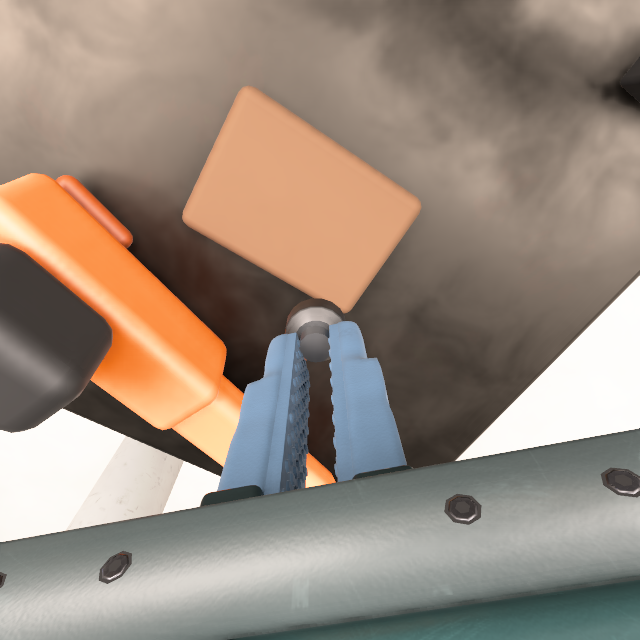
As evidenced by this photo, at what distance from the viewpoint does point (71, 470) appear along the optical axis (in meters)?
1.532

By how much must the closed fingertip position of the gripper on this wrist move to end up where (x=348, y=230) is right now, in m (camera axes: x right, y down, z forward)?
(0.020, -0.073, 0.126)

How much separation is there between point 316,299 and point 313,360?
0.024m

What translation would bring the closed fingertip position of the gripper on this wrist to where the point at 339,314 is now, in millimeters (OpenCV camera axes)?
(8, -14, 0)

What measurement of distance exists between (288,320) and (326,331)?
1.6cm

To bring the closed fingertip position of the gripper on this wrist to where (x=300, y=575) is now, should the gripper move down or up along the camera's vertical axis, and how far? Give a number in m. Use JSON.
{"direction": "down", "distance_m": 0.021}

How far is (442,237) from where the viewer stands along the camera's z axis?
0.993ft

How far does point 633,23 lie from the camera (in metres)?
0.248

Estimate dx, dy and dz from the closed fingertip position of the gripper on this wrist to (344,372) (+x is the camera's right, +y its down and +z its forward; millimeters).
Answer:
(7, 3, -38)

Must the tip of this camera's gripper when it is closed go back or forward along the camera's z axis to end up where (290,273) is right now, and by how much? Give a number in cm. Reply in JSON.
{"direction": "forward", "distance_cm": 13.9}

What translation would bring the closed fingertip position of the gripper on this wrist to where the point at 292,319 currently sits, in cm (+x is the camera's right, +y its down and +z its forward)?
(-1.0, -1.2, -0.2)

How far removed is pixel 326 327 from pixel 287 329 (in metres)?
0.015

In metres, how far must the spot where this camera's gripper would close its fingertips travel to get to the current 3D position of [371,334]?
0.190

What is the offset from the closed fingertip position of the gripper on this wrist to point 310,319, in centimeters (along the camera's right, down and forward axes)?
(-0.3, -1.2, -0.5)

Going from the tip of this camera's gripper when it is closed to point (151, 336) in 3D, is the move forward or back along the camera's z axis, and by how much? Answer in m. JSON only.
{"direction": "forward", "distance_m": 0.104}

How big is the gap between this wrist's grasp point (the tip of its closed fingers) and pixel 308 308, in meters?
0.017

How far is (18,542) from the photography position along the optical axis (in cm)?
6.8

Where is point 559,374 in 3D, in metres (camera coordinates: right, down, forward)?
(0.798, 0.182, 1.353)

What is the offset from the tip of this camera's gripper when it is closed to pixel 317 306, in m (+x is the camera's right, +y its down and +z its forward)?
(-0.001, -0.017, -0.003)

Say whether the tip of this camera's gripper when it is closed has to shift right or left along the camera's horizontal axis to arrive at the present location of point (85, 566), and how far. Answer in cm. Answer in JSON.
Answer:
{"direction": "left", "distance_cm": 3.5}
